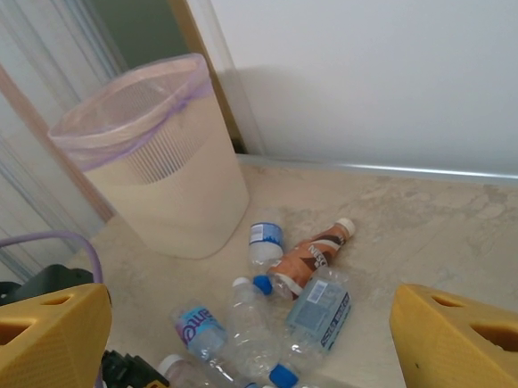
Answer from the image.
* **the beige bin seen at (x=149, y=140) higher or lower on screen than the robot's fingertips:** higher
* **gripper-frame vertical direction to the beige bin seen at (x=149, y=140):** down
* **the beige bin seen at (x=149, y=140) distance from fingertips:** 43.1 centimetres
